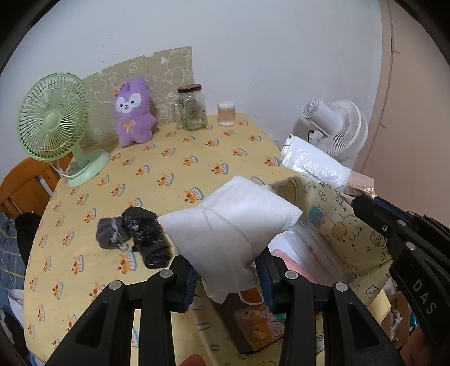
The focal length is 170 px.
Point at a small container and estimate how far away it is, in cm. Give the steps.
Pixel: (226, 114)
Edge pixels: (217, 114), (235, 113)
Apparent size = sqrt((235 - 217)**2 + (114 - 113)**2) = 18 px
Physical size ~ 5.5 cm
Distance from the camera = focal length * physical size / apparent size = 170 * 5.5 / 18 = 51.9 cm
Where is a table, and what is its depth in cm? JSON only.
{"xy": [174, 158], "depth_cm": 40.1}
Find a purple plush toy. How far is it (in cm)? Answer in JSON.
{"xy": [134, 113], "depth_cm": 41.5}
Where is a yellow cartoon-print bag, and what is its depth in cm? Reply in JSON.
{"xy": [332, 214], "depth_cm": 18.8}
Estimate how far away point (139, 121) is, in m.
0.433
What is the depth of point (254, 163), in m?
0.367
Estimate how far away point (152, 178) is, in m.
0.350
